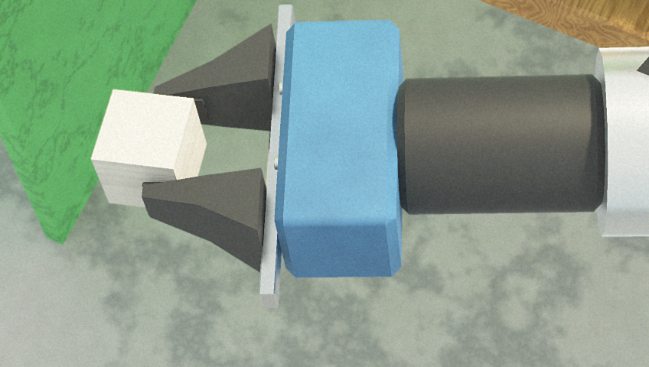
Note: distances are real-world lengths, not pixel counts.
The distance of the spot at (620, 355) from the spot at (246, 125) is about 1.04 m.
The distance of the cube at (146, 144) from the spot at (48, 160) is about 0.91 m.
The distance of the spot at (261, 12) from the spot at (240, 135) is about 0.15 m.
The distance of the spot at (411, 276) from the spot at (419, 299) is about 0.03 m.
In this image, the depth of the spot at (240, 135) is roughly 1.68 m.
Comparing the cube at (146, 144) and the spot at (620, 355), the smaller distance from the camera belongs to the cube at (146, 144).
